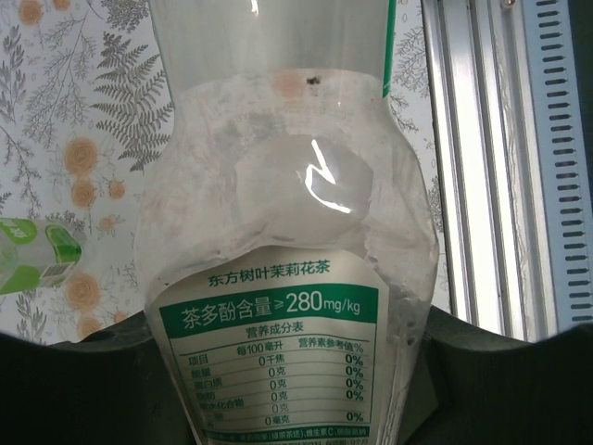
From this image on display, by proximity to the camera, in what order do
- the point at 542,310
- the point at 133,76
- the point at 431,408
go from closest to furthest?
the point at 431,408, the point at 542,310, the point at 133,76

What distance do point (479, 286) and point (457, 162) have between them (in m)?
0.120

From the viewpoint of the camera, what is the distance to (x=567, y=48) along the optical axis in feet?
1.112

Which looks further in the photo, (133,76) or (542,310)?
(133,76)

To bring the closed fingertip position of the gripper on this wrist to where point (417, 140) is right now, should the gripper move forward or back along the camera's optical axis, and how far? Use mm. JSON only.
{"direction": "forward", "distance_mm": 203}

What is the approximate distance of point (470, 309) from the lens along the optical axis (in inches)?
13.52

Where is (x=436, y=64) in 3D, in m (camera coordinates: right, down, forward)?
(0.141, -0.155, 0.353)

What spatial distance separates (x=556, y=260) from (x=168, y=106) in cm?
41.3

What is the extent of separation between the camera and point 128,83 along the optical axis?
1.274 feet

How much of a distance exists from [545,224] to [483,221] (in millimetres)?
56

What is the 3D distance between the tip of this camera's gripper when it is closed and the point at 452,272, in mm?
250

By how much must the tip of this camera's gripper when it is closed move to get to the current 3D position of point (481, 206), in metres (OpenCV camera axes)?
(0.179, -0.035, 0.195)

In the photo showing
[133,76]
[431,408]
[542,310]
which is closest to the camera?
[431,408]

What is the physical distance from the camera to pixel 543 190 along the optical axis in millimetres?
338

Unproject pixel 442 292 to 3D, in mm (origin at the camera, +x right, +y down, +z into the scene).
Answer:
(143, 66, 347)

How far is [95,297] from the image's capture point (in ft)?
1.269

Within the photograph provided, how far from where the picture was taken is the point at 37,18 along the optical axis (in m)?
0.403

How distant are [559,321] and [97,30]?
55.6cm

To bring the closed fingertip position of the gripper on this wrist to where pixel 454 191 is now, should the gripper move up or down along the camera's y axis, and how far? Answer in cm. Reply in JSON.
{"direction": "up", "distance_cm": 4.9}

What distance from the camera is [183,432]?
3.41 inches

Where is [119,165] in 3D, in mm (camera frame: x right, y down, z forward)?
(-187, -62, 387)

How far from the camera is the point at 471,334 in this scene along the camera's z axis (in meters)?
0.074

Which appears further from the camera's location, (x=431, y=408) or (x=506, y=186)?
(x=506, y=186)

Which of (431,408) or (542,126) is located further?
(542,126)

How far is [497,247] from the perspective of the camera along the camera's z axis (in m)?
0.342

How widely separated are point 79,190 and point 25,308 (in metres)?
0.144

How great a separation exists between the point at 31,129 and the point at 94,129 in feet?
0.246
